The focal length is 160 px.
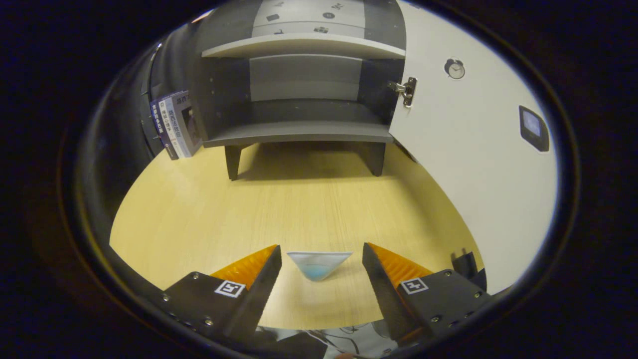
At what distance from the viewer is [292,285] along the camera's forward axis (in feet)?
0.609

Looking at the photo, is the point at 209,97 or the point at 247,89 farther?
the point at 247,89

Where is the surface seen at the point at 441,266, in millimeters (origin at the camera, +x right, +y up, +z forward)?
(211, -163, 196)

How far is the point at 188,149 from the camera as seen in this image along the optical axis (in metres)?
0.371

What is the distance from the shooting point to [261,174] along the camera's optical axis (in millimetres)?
345

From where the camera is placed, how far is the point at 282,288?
0.181 meters

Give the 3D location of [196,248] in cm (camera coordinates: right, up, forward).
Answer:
(-22.4, -12.7, 20.6)

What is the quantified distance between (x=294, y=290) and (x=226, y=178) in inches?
11.80

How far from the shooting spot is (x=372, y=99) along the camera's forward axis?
34.6 cm

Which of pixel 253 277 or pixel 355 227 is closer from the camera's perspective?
pixel 253 277

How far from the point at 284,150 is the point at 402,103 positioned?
0.308 meters

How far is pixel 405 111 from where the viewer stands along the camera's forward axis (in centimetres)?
20.9

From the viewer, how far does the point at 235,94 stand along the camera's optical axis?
289 millimetres

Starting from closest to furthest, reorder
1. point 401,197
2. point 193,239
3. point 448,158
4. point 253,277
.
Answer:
1. point 253,277
2. point 448,158
3. point 193,239
4. point 401,197

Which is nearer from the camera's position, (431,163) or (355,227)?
(431,163)

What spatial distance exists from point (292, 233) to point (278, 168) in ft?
0.597

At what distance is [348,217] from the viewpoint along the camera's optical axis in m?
0.276

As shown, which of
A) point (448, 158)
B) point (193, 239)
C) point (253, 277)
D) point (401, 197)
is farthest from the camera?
point (401, 197)

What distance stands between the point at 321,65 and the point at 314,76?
5.0 cm

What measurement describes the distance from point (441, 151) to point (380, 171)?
19.5 cm

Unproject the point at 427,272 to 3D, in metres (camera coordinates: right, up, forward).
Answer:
(0.071, -0.067, 0.078)

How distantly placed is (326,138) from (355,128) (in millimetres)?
64

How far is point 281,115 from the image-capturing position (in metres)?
0.310
